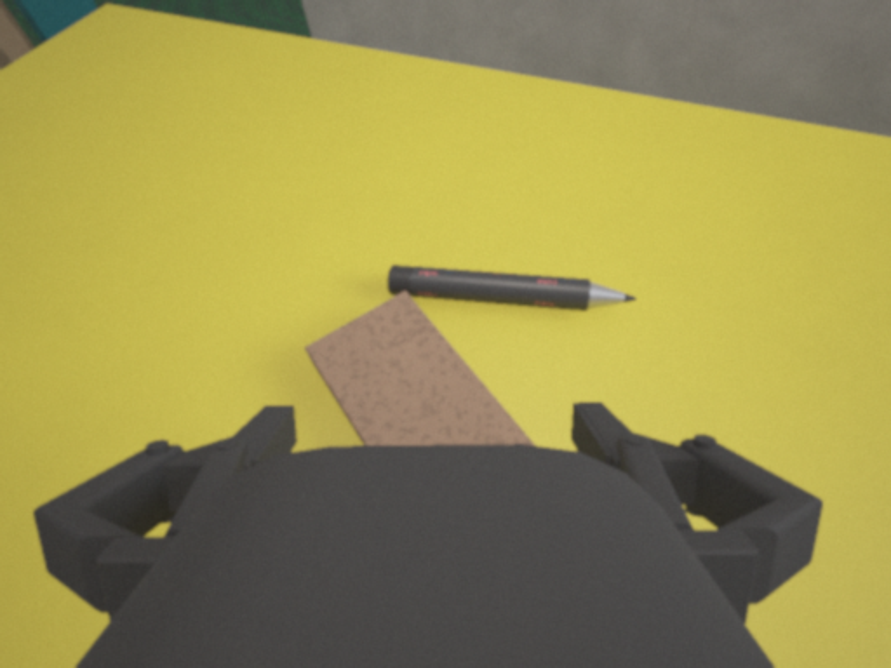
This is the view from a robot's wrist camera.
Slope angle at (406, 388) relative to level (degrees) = 0
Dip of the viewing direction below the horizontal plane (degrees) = 55
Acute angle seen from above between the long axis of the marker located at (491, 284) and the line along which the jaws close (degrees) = 10
